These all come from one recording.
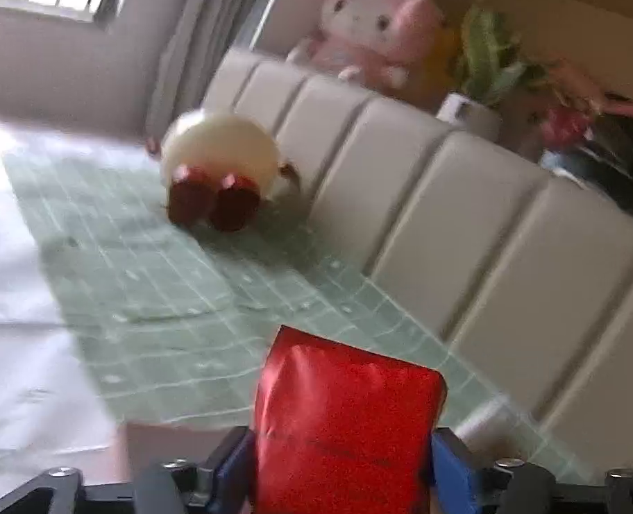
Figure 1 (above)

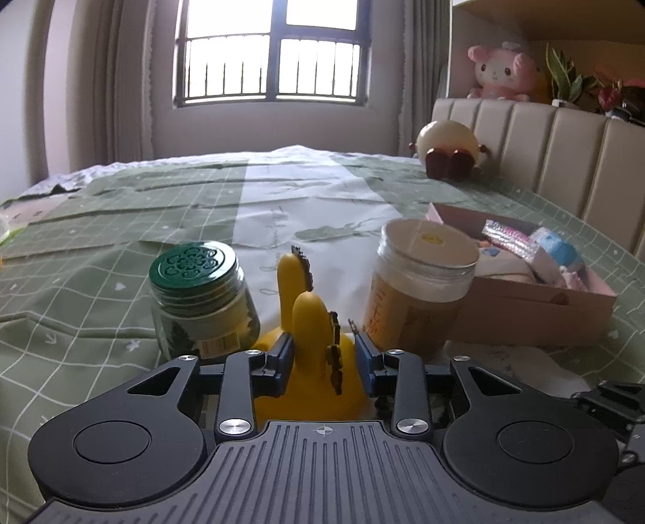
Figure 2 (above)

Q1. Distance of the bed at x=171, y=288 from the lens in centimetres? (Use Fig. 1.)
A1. 67 cm.

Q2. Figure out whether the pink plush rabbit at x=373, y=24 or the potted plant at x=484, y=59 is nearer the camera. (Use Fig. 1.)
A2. The potted plant.

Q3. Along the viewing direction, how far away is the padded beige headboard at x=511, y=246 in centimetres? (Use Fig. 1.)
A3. 71 cm.

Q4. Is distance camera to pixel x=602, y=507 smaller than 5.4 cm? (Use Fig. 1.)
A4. No.

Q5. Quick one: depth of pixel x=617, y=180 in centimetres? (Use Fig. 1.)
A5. 85 cm.

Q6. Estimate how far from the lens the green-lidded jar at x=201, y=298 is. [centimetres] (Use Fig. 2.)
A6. 18 cm.

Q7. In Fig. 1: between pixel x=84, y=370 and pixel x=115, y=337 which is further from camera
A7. Pixel x=115, y=337.

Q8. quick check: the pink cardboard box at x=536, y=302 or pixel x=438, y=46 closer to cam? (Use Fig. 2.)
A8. The pink cardboard box at x=536, y=302.

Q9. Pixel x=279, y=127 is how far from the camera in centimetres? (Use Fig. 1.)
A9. 109 cm.

